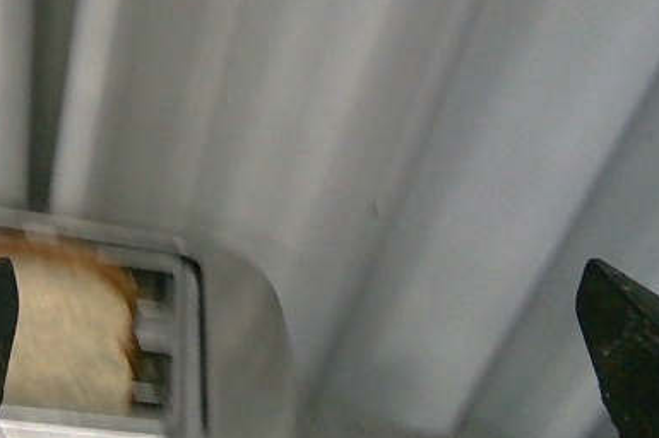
Projected onto the approach axis, the distance from the fingertips to the bread at pixel (x=74, y=351) comes to 11.8 cm.
In the plane normal to the approach direction, the tool must move to align with the bread at pixel (x=74, y=351) by 7.1 cm left and 15.0 cm down.
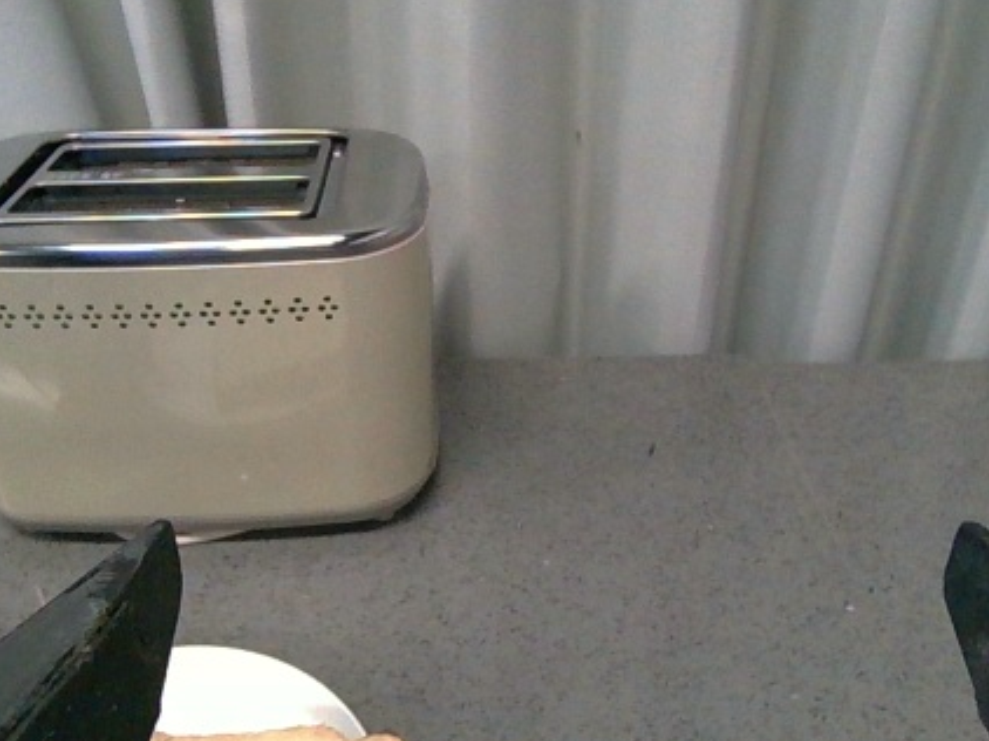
Projected onto the approach axis, the distance from the fingertips to the plate at pixel (x=219, y=688) comes to 20.6 cm.
In the plane normal to the approach direction, the tool must move to align with the plate at pixel (x=219, y=688) by 12.0 cm left and 27.6 cm down.
